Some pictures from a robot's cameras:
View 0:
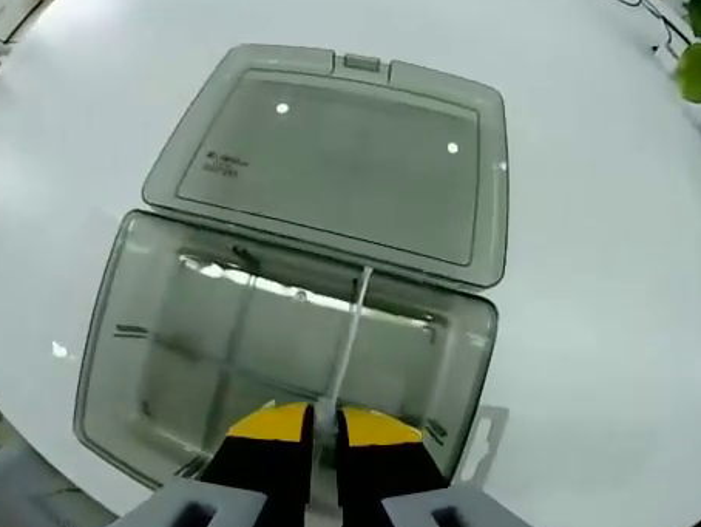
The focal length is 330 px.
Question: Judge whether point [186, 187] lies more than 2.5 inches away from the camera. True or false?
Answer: true

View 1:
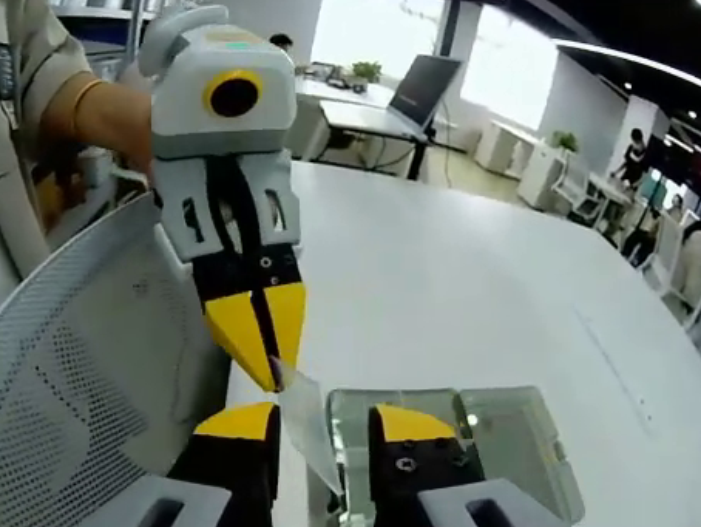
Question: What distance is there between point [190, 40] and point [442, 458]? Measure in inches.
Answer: roughly 7.3 inches

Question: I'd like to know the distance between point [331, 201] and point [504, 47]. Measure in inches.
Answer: roughly 201.9 inches

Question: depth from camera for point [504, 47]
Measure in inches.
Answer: roughly 149.9 inches

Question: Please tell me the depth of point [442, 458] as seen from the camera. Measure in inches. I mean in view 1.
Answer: roughly 2.9 inches

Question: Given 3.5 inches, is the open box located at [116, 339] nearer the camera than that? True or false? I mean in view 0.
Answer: false

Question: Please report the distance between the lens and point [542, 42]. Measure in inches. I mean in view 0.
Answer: roughly 8.2 inches

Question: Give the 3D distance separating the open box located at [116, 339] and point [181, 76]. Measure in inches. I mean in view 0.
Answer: roughly 7.6 inches

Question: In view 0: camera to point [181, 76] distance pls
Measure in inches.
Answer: roughly 7.7 inches

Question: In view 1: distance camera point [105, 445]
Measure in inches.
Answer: roughly 5.7 inches

